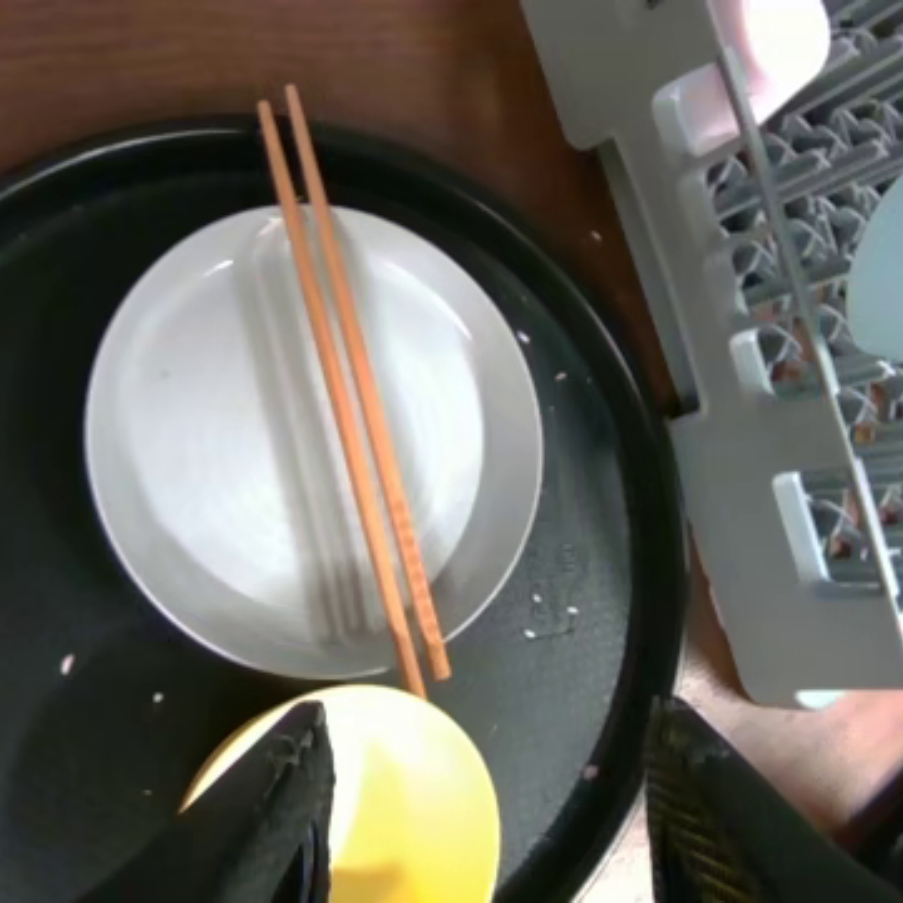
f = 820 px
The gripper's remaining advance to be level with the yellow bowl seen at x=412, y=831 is 15.7 cm.
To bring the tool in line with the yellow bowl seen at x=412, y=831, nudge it left.
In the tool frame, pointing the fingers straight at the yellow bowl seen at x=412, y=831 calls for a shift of 3.3 cm left and 21.0 cm down.
